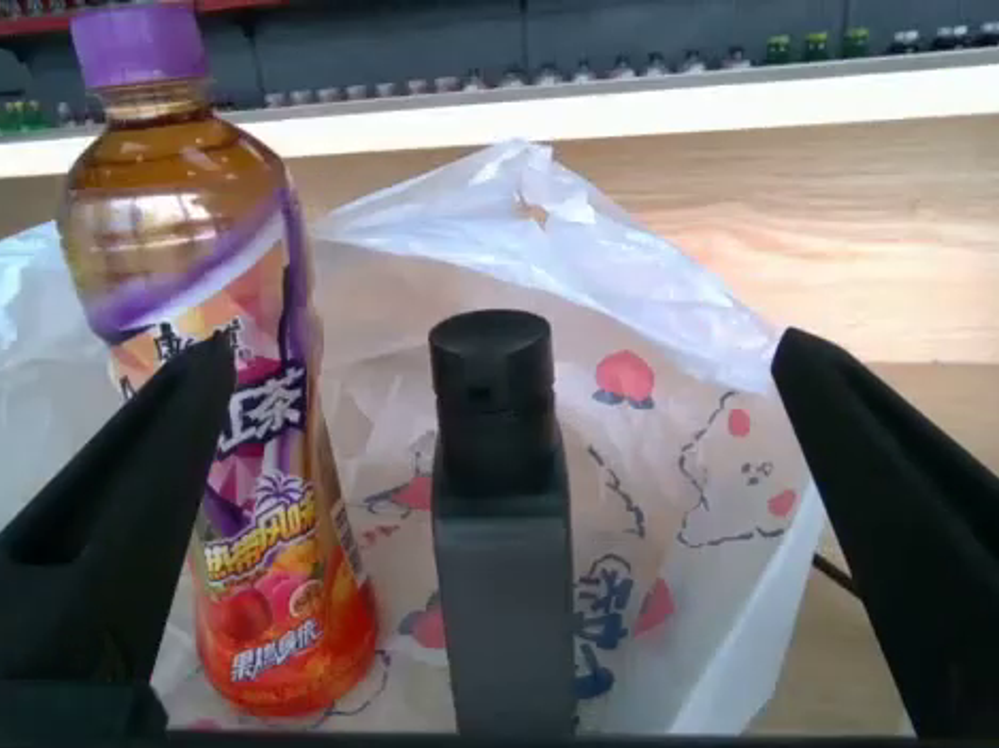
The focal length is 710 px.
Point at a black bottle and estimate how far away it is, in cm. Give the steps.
Pixel: (499, 480)
Opposite edges: (433, 527), (569, 522)
Span in pixels = sqrt((569 - 433)**2 + (527 - 522)**2) = 136 px
Real span ~ 3.4 cm
Depth = focal length * real span / span in pixels = 710 * 3.4 / 136 = 17.8 cm
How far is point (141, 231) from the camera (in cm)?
17.4
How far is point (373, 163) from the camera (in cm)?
40.1
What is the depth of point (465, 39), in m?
1.720
